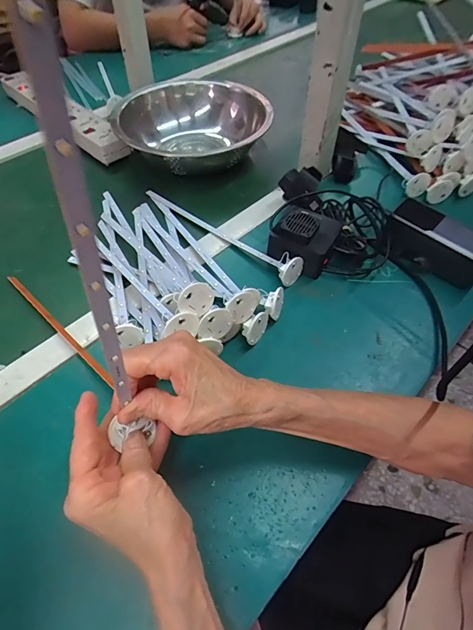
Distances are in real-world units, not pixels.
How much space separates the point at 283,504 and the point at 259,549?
0.041m

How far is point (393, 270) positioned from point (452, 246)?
0.241 ft

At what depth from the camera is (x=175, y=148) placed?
700 millimetres

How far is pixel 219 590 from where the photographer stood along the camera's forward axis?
0.948 feet

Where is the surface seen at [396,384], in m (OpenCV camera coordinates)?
(0.171, 0.075, 0.399)

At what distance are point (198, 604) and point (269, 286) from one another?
1.134 feet

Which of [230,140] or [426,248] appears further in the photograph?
[230,140]

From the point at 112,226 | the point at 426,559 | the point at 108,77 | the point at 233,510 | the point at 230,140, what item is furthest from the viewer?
the point at 108,77

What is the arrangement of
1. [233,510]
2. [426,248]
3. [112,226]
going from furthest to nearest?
[112,226]
[426,248]
[233,510]

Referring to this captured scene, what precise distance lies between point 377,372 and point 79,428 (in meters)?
0.302

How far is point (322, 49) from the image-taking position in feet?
1.573

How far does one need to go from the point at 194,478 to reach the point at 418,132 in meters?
0.610

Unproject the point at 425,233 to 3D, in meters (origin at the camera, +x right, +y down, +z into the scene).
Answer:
(0.240, -0.104, 0.476)

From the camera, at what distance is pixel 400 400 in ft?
1.084

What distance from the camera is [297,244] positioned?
46.5 centimetres

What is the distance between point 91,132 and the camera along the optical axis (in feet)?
2.128

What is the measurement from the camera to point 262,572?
29.8 cm

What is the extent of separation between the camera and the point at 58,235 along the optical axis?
0.548 m

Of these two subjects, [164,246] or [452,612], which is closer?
[452,612]

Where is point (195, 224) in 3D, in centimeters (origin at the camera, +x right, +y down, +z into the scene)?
(-6.1, -13.4, 55.5)

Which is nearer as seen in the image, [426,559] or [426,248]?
[426,559]

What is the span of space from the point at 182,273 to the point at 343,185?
330 millimetres

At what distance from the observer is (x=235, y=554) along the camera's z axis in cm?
30.5
